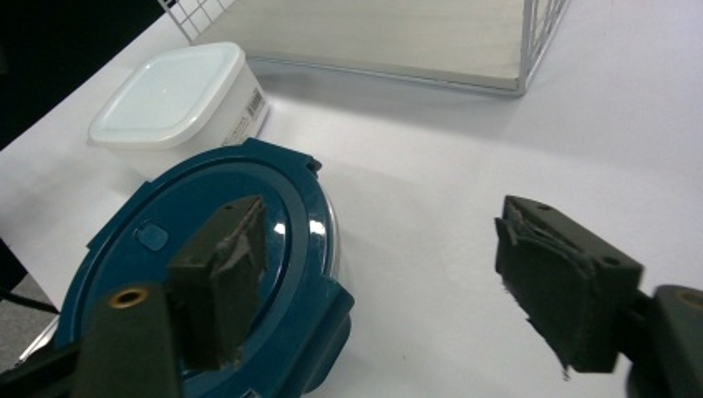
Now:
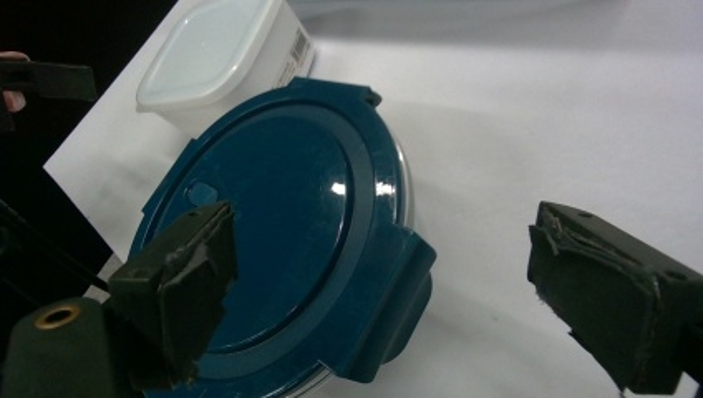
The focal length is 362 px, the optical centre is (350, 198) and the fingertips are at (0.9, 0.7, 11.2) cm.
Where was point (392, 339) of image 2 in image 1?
[312, 373]
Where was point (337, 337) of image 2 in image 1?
[265, 369]
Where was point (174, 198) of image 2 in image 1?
[123, 236]
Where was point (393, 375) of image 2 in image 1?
out of view
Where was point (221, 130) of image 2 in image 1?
[176, 176]
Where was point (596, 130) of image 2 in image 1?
[489, 204]
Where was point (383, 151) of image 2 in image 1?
[318, 213]
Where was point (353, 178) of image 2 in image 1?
[292, 232]
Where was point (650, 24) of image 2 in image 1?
[530, 126]
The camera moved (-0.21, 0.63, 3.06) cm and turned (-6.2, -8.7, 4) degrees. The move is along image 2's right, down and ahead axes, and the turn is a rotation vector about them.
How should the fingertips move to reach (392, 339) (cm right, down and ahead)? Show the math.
Same point in image 1: (312, 373)
Lens distortion: small, but there's too little parallax to triangulate reliably
Depth by eye ≈ 11.6 cm
Right of the camera = (x − centre x) × depth ÷ focal length = (392 − 350) × 11.6 ÷ 362 = 1.3 cm
Down from the camera = (y − centre y) × depth ÷ focal length = (339 − 198) × 11.6 ÷ 362 = 4.5 cm
Offset = (right, down, depth) − fingertips = (1.3, 4.5, 11.6) − (0.9, 0.7, 11.2) = (0.4, 3.8, 0.4) cm
Between the fingers? no
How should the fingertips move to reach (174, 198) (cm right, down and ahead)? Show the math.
Same point in image 1: (123, 236)
Lens distortion: small
With the camera's turn undone = (123, 236) rotated by (6.2, 8.7, -4) degrees = (196, 208)
Shift in x = 196 − 174 = 22 px
Pixels from centre = 196 − 350 = -154 px
Depth = (focal length × move right − pixels from centre × move ahead) ÷ shift = (362 × (-0.21) − (-154) × 3.06) ÷ 22 = (-76.02 − (-471.24)) ÷ 22 = 395.22 ÷ 22 = 18.0 cm
Right of the camera = (x − centre x) × depth ÷ focal length = (174 − 350) × 18.0 ÷ 362 = -8.8 cm
Down from the camera = (y − centre y) × depth ÷ focal length = (198 − 198) × 18.0 ÷ 362 = 0.0 cm
Offset = (right, down, depth) − fingertips = (-8.8, 0.0, 18.0) − (0.9, 0.7, 11.2) = (-9.7, -0.7, 6.8) cm
Between the fingers? no
